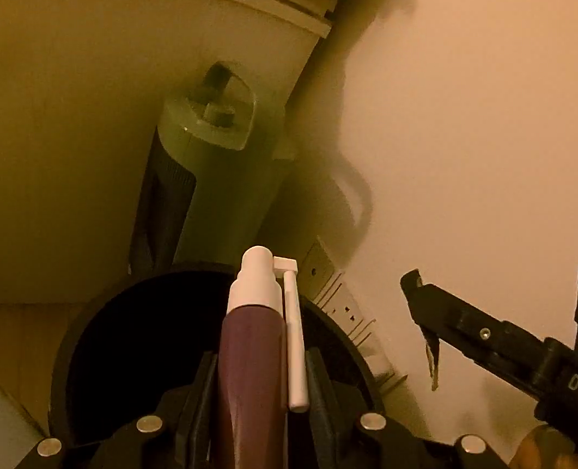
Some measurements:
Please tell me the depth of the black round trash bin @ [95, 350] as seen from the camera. The black round trash bin @ [95, 350] sits about 8.7 inches away.
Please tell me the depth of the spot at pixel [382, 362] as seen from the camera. The spot at pixel [382, 362] sits about 15.8 inches away.
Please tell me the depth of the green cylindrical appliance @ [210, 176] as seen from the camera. The green cylindrical appliance @ [210, 176] sits about 15.1 inches away.
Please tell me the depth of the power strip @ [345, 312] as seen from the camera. The power strip @ [345, 312] sits about 18.8 inches away.
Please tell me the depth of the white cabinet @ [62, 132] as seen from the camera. The white cabinet @ [62, 132] sits about 17.1 inches away.
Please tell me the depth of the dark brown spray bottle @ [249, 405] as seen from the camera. The dark brown spray bottle @ [249, 405] sits about 3.5 inches away.
